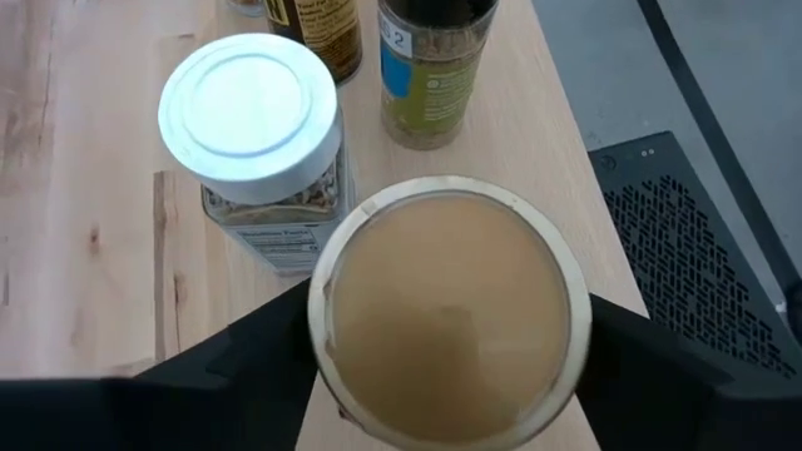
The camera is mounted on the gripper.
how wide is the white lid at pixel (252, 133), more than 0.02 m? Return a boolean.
true

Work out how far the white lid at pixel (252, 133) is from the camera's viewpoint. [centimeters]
9.8 cm or so.

